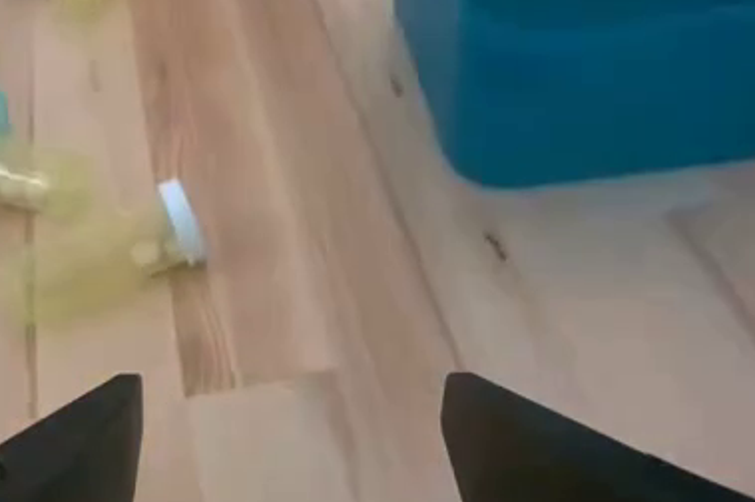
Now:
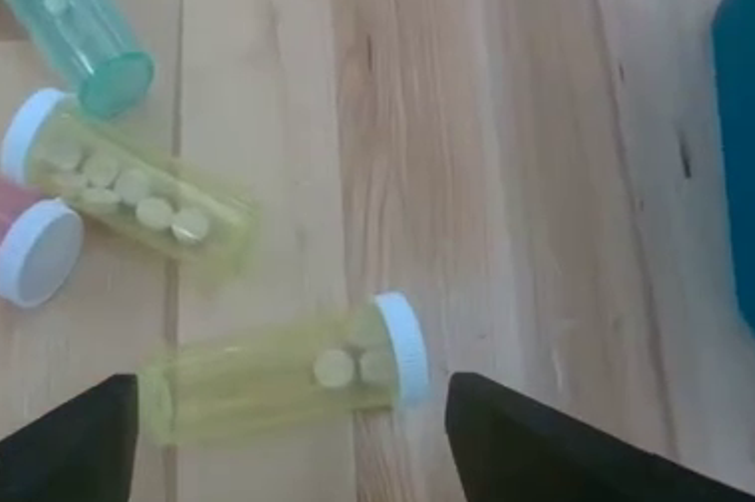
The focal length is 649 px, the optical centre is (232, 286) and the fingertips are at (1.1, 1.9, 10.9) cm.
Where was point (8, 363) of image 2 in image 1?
out of view
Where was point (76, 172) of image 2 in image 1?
out of view
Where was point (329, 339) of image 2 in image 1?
[139, 233]
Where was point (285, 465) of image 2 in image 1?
[119, 327]
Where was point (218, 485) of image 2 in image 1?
[69, 348]
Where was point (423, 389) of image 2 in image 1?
[196, 240]
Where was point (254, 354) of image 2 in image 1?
[89, 257]
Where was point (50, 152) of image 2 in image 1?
out of view
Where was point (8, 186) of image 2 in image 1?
out of view
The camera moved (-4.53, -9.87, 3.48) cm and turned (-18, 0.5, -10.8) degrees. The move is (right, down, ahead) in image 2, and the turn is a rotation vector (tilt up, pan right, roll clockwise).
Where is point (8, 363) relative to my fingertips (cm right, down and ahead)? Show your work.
Match in image 1: out of view, so can't triangulate
Depth: about 16.7 cm
Right of the camera = (x - centre x) * depth / focal length = (8 - 232) * 16.7 / 649 = -5.8 cm
Down from the camera = (y - centre y) * depth / focal length = (363 - 286) * 16.7 / 649 = 2.0 cm
From the fingertips = (right, down, depth) - fingertips = (-5.8, 2.0, 16.7) - (1.1, 1.9, 10.9) = (-6.9, 0.1, 5.8) cm
Is that point where the fingertips would close? no
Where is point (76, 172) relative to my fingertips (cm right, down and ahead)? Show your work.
Match in image 1: out of view, so can't triangulate
Depth: about 16.8 cm
Right of the camera = (x - centre x) * depth / focal length = (76 - 232) * 16.8 / 649 = -4.0 cm
Down from the camera = (y - centre y) * depth / focal length = (172 - 286) * 16.8 / 649 = -3.0 cm
From the fingertips = (right, down, depth) - fingertips = (-4.0, -3.0, 16.8) - (1.1, 1.9, 10.9) = (-5.1, -4.9, 5.9) cm
Is that point where the fingertips would close? no
